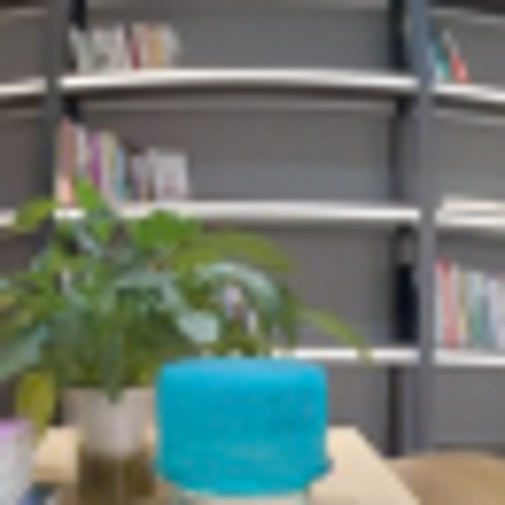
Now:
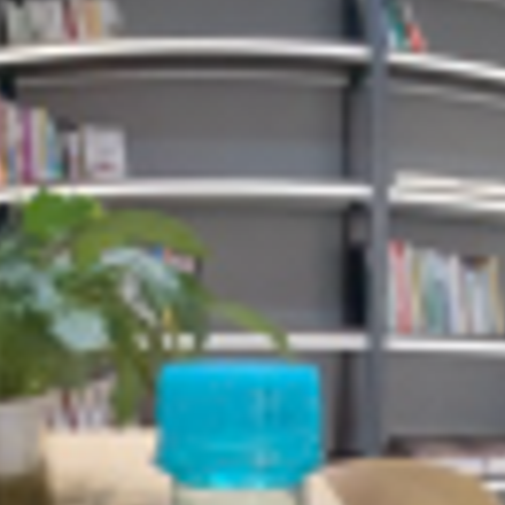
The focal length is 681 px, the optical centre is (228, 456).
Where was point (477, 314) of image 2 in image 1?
out of view
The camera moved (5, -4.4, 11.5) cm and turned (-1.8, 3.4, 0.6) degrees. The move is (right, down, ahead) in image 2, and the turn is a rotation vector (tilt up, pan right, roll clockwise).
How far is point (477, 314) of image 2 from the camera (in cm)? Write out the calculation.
Same point in image 1: out of view, so can't triangulate
Depth ≈ 194.9 cm
